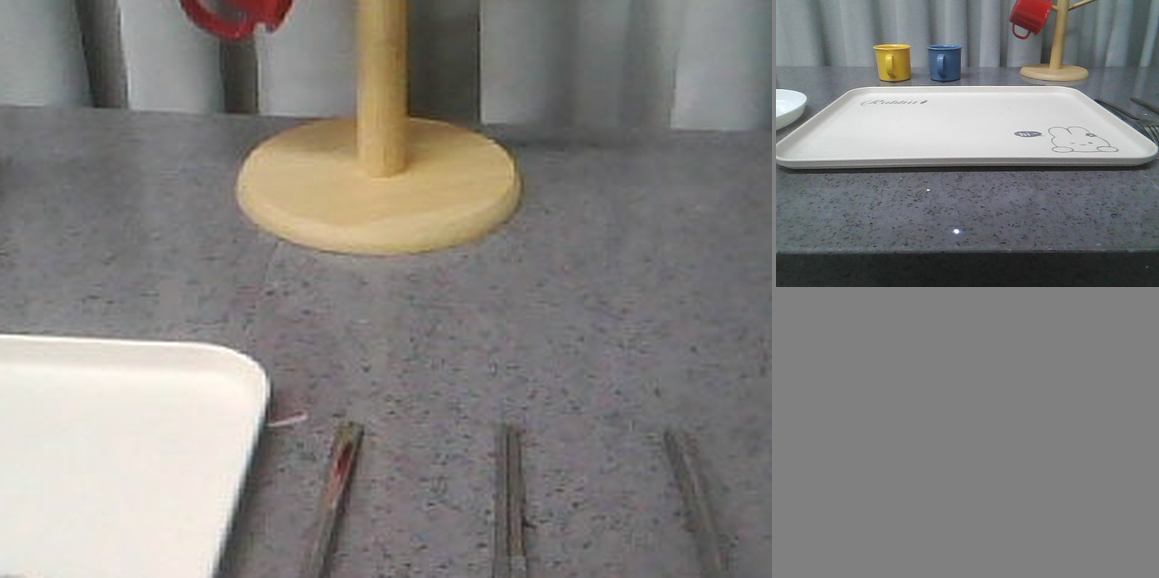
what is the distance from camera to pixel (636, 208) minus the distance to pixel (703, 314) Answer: The distance from the camera to pixel (636, 208) exceeds that to pixel (703, 314) by 8.9 cm.
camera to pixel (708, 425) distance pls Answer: Measured from the camera, pixel (708, 425) is 45.3 cm away.
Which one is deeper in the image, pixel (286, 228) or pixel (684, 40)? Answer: For pixel (684, 40) versus pixel (286, 228), the deeper object is pixel (684, 40).
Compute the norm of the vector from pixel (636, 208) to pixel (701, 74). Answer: Taking depth into account, pixel (636, 208) and pixel (701, 74) are 12.4 cm apart.
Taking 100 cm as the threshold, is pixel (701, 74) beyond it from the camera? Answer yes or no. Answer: No.
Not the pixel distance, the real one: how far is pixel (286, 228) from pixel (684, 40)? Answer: Measured in 3D, the distance from pixel (286, 228) to pixel (684, 40) is 26.6 cm.
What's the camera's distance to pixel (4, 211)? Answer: The camera sees pixel (4, 211) at a depth of 61.3 cm.
